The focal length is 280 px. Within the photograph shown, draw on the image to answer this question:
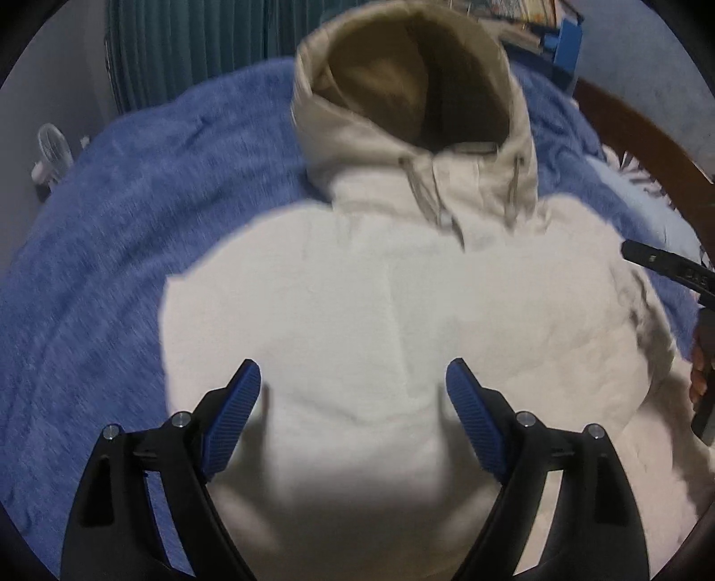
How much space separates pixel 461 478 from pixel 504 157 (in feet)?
0.914

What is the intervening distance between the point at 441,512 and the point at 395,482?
30 millimetres

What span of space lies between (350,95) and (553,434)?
1.005ft

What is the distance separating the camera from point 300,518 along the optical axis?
100mm

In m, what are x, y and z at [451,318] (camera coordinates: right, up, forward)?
(0.069, -0.019, 0.190)

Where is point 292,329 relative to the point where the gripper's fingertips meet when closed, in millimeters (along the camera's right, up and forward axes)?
(-41, 11, 45)

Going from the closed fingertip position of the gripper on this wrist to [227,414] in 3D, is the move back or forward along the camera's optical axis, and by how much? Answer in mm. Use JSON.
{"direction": "back", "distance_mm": 49}

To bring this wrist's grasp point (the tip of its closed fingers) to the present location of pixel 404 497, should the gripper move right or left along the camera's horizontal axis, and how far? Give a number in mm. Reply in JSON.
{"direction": "right", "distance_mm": 24}

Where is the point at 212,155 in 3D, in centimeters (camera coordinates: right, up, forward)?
(-18.6, 17.9, 29.2)

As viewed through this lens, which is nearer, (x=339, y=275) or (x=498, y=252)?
(x=339, y=275)

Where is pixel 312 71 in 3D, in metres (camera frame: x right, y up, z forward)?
(-0.042, 0.212, 0.199)

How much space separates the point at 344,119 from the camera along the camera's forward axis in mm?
220

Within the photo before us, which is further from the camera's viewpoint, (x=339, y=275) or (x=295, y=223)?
(x=295, y=223)

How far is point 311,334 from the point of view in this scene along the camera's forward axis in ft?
0.569

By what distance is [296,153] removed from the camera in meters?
0.345

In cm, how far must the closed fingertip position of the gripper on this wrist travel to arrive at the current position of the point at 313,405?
3.9

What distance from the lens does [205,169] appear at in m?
0.279

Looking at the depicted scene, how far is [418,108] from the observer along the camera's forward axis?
10.40 inches

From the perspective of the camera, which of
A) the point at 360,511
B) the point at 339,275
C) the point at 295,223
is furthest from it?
the point at 295,223

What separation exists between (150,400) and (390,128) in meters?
0.344

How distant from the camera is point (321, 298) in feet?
0.621

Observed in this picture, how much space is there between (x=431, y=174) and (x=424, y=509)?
0.864 feet

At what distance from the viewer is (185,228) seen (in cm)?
26.0

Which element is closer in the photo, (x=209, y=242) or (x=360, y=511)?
(x=360, y=511)

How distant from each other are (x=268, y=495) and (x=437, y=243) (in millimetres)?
220

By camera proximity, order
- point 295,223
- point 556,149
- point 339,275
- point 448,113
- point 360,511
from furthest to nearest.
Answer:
1. point 556,149
2. point 448,113
3. point 295,223
4. point 339,275
5. point 360,511

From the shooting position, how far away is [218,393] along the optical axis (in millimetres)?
87
